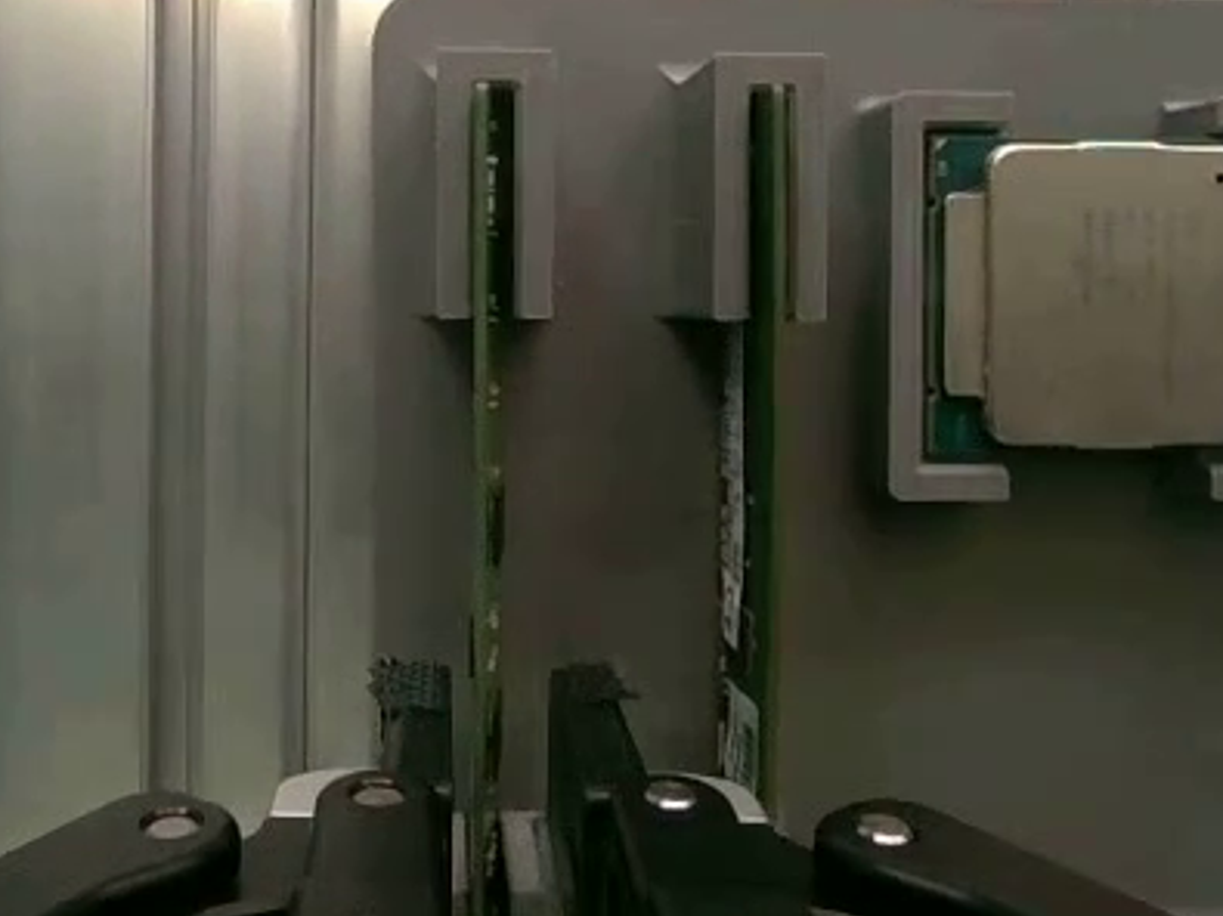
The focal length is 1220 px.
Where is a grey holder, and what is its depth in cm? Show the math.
Pixel: (710, 91)
Edge pixels: (747, 54), (747, 314)
Size in the image = 314 − 54 = 260 px
Actual size ≈ 3.4 cm
Depth = focal length × actual size ÷ size in the image = 1220 × 3.4 ÷ 260 = 16.0 cm
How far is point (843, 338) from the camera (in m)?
0.18
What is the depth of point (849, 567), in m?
0.18
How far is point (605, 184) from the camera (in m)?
0.18
